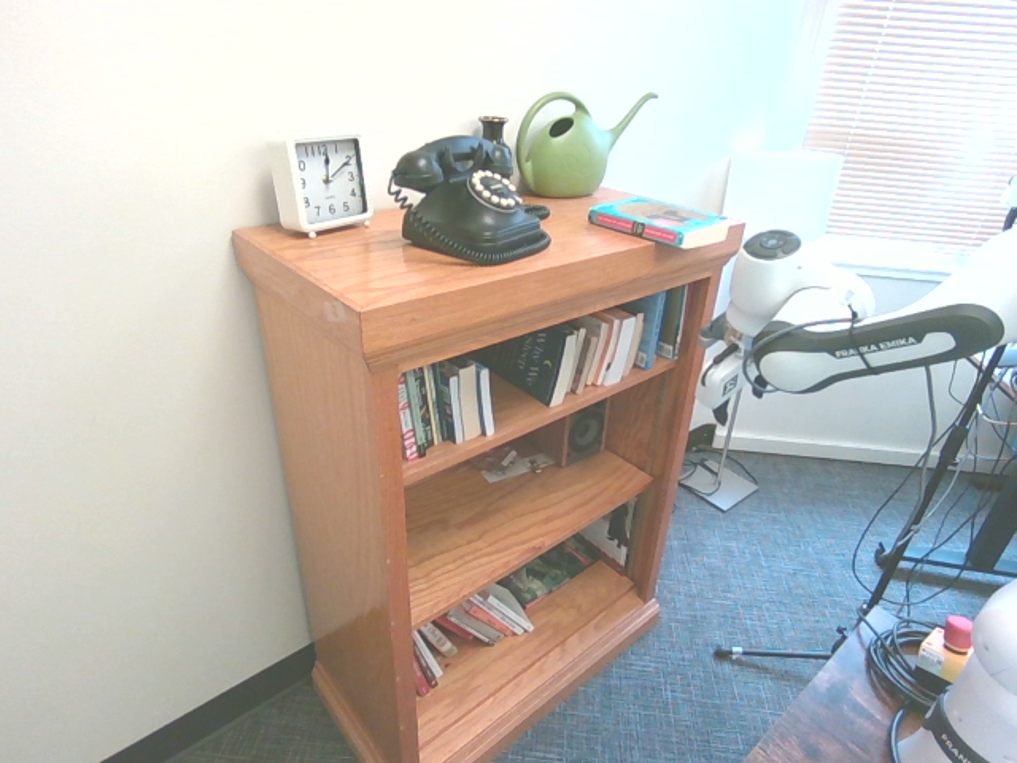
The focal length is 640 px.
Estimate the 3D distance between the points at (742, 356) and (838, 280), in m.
0.178
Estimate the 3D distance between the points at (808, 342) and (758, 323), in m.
0.137
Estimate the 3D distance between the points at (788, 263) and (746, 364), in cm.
20.1
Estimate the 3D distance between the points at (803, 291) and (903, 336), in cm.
15.8
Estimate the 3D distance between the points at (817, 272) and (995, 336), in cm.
21.2
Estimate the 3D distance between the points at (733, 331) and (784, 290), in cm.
10.2
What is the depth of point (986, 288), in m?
0.608
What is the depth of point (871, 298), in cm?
78.8
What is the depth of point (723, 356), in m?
0.909
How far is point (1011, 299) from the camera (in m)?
0.598
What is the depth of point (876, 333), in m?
0.673
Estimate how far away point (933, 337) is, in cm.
64.0
